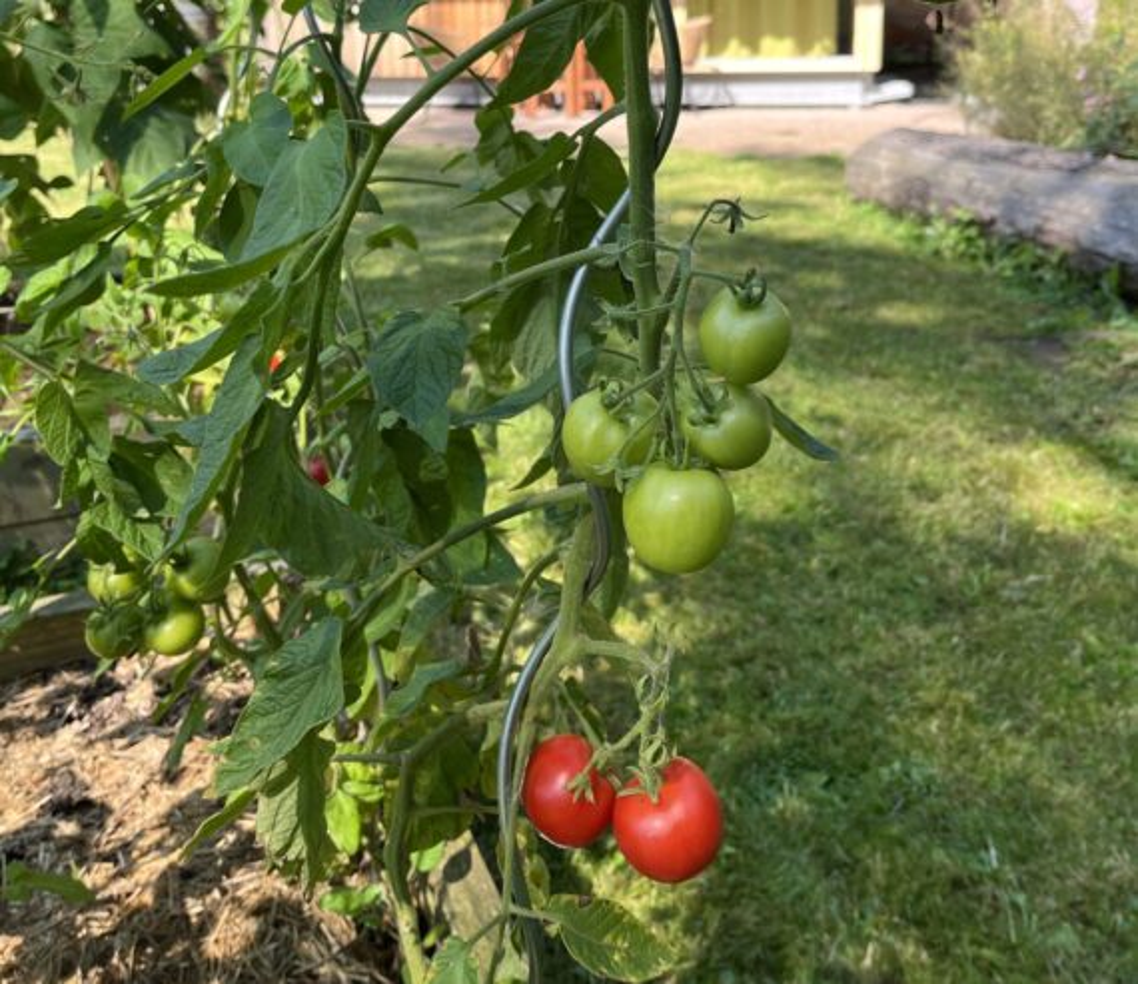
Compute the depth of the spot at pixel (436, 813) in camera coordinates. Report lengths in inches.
49.5

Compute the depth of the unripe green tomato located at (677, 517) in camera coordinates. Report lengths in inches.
34.3

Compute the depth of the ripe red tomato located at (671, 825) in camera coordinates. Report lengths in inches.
38.3

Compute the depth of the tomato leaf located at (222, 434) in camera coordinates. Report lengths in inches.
33.1

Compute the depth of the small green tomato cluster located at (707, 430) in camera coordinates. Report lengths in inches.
34.5

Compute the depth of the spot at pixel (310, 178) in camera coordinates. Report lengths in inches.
33.2

